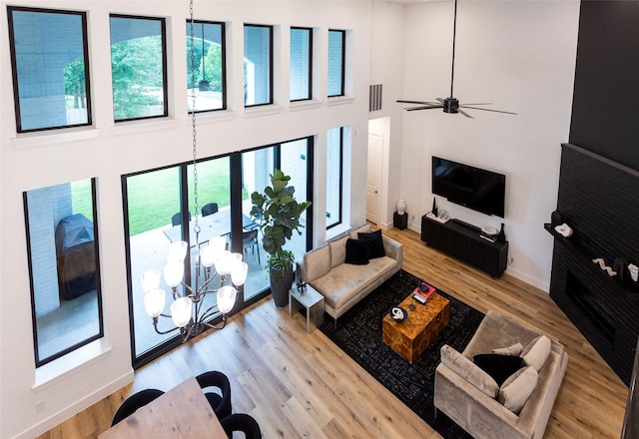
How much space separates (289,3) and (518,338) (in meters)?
5.45

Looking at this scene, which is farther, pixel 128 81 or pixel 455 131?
pixel 455 131

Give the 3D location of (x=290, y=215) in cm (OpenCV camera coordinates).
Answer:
(-42, -6, 673)

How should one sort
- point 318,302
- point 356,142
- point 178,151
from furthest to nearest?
point 356,142 → point 318,302 → point 178,151

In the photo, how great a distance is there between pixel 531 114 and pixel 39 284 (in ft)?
23.3

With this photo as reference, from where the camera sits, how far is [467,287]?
7.96 m

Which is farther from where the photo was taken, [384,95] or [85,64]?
[384,95]

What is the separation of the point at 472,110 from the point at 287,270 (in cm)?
427

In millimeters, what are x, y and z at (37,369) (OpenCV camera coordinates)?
(-3087, 1644, 5125)

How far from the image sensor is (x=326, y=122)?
762 cm

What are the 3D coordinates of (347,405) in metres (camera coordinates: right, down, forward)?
(0.34, 2.21, 5.55)

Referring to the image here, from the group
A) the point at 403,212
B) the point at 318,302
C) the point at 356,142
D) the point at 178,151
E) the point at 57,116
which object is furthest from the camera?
the point at 403,212

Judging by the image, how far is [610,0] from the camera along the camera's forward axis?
18.8 ft

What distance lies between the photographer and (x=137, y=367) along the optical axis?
605 centimetres

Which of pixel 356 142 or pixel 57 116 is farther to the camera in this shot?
pixel 356 142

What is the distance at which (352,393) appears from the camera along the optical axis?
573cm

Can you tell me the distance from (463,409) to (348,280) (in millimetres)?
2822

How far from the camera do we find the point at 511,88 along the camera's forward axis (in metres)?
7.47

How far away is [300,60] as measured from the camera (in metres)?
7.26

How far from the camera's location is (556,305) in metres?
7.46

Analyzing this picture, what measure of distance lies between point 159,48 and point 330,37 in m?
3.21

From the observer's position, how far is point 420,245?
30.6ft

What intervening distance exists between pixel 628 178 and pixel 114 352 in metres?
6.42
